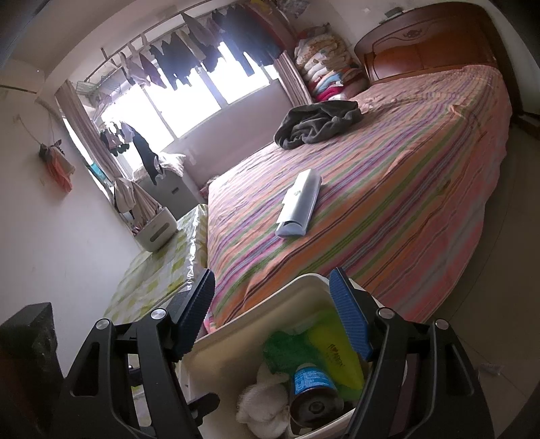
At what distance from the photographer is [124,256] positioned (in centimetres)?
123.8

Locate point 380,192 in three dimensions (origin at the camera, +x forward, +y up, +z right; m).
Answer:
(0.298, 0.046, 0.176)

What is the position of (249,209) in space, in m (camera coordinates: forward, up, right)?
(0.519, 0.031, -0.053)

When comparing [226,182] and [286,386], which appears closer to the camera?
[286,386]

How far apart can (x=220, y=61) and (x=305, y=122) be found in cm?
190.9

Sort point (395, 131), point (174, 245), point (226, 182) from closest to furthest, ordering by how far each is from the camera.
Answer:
point (395, 131) → point (174, 245) → point (226, 182)

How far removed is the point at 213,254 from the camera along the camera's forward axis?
19.07 inches

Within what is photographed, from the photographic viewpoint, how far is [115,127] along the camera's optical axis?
4.582 feet

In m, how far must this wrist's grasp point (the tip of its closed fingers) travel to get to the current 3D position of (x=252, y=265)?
0.188

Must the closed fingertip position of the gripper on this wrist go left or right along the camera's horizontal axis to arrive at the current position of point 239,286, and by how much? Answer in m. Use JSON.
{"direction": "left", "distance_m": 0.047}

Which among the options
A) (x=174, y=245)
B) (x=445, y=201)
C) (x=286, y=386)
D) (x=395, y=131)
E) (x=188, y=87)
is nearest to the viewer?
(x=286, y=386)

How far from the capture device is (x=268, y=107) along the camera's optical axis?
2552mm

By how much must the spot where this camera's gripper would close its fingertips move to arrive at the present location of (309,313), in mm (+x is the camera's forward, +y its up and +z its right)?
(103, -75, 46)

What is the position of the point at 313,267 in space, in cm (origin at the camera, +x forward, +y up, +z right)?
(27.3, -6.2, 5.7)

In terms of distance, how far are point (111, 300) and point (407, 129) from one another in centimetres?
121.9

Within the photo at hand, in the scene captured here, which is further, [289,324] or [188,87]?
[188,87]

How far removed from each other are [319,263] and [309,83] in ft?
9.042

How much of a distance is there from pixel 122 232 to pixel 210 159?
154.7cm

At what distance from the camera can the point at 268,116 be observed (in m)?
2.589

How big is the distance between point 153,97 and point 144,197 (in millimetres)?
1554

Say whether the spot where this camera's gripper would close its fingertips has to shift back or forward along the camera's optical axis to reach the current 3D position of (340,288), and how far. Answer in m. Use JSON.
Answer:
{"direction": "back", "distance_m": 0.032}

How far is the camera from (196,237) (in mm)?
664

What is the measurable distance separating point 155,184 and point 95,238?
927 mm

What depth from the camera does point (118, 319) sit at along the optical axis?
1.507ft

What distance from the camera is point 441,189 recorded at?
12.35 inches

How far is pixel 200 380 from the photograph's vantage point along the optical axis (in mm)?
194

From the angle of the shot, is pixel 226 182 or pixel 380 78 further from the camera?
pixel 380 78
